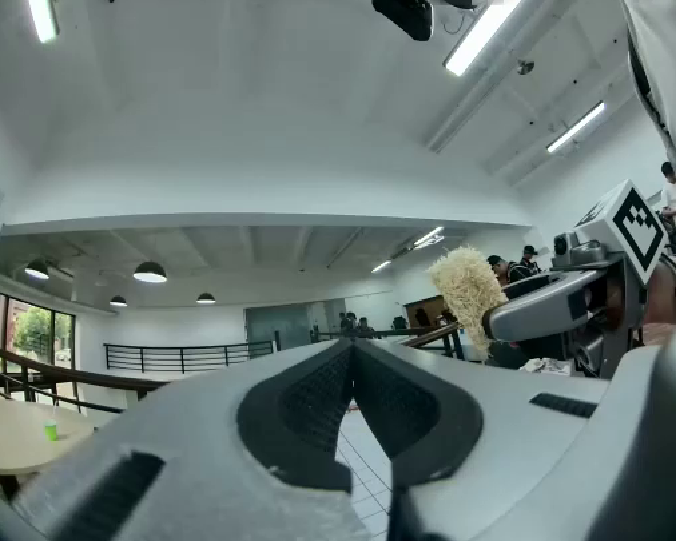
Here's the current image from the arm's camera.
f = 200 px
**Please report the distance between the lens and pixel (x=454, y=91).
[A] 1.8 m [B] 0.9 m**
A

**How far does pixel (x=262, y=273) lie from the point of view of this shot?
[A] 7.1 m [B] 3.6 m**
A

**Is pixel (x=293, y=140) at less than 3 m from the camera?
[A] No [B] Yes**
B

